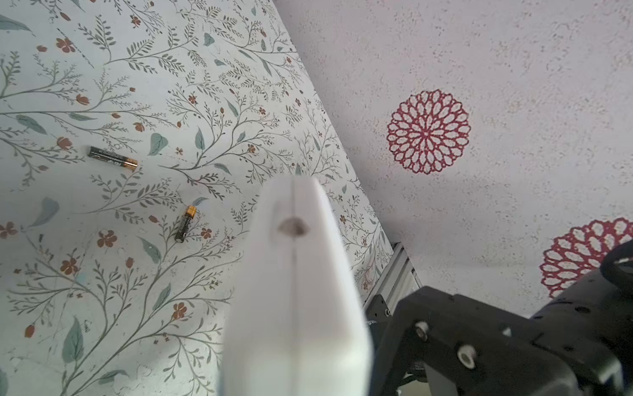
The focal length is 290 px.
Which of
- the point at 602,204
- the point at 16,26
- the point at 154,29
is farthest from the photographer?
the point at 602,204

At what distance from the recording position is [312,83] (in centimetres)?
69.3

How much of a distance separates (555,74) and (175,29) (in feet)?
2.090

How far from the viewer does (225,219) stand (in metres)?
0.366

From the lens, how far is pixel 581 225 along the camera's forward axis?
1.909 ft

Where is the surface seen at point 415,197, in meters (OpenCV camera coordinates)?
(0.235, 0.000, 0.715)

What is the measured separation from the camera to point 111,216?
10.39 inches

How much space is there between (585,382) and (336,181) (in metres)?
0.521

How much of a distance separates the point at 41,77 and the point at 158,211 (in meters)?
0.159

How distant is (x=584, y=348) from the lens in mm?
111

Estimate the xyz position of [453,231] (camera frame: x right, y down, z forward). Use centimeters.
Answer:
(31.6, 7.5, 69.4)

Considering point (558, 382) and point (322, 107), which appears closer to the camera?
point (558, 382)

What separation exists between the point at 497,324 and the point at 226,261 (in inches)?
11.51

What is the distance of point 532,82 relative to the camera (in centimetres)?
55.9

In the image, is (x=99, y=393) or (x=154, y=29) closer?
(x=99, y=393)

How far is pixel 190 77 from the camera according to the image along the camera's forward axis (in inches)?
16.02

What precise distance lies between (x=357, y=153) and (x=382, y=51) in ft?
0.722

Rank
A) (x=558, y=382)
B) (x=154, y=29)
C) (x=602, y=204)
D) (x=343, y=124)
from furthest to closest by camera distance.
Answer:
(x=343, y=124)
(x=602, y=204)
(x=154, y=29)
(x=558, y=382)

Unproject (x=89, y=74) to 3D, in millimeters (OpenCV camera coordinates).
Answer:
(-247, -125, 296)

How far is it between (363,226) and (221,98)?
1.243ft

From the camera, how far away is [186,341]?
0.276 m

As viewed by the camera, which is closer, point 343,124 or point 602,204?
point 602,204

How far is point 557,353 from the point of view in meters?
0.109
